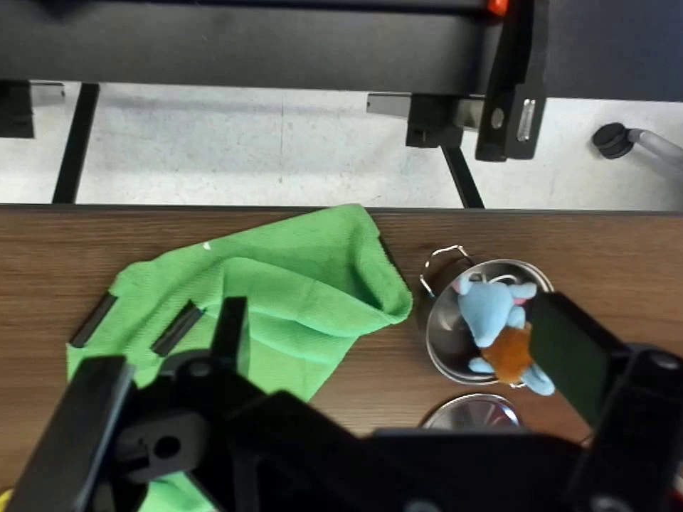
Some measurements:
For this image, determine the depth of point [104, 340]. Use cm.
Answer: About 36.9 centimetres.
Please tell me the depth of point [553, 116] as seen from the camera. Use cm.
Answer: About 127.3 centimetres.
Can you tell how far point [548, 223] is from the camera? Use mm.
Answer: About 412 millimetres.
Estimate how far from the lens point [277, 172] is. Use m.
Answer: About 1.140 metres.
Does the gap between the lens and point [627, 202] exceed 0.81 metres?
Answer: Yes.
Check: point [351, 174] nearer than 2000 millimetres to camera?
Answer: Yes.
